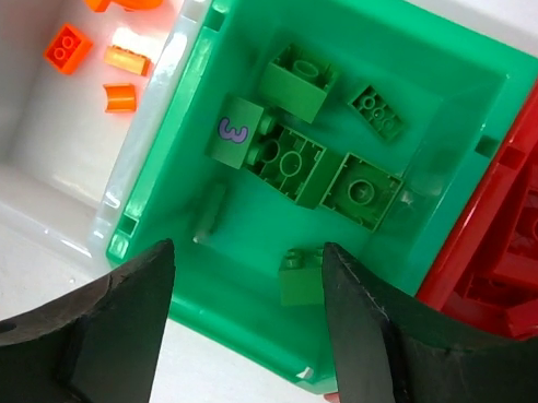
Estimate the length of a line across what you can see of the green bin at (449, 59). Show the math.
Actual size ~ 11.8 cm
Edges: (167, 110), (447, 235)
Apparent size = sqrt((447 - 167)**2 + (235 - 110)**2) = 307 px
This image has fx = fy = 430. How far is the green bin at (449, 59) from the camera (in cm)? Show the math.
Distance from the camera = focal length * actual size / apparent size = 430 * 11.8 / 307 = 16.5 cm
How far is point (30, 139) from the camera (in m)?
0.263
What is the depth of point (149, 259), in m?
0.125
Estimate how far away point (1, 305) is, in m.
0.285
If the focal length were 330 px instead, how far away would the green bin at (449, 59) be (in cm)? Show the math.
Distance from the camera = focal length * actual size / apparent size = 330 * 11.8 / 307 = 12.7 cm
